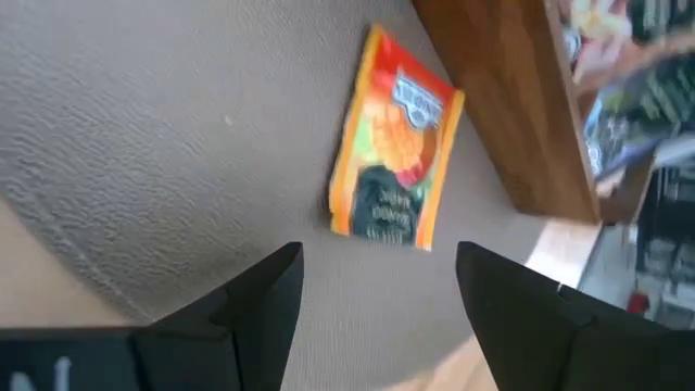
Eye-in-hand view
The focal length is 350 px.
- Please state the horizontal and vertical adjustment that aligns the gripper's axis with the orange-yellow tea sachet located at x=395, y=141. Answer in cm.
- 0.7 cm right / 3.0 cm up
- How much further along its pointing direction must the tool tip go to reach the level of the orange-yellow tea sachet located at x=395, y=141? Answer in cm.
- roughly 3.6 cm
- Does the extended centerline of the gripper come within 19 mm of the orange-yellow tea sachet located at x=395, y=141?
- nope
